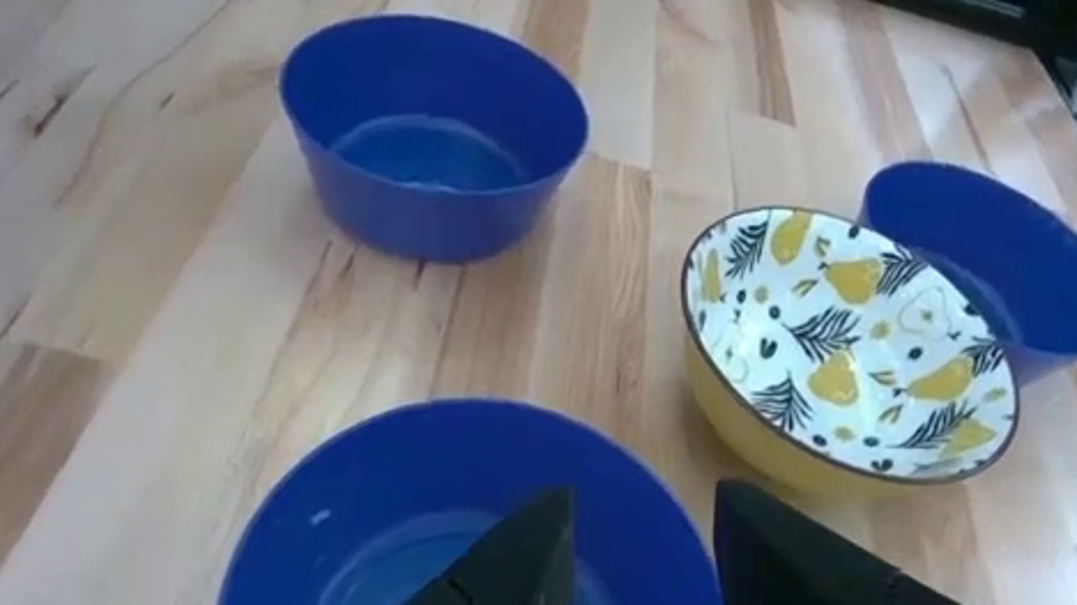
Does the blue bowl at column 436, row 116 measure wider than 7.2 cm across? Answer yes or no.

yes

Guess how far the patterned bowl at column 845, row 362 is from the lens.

30.5 cm

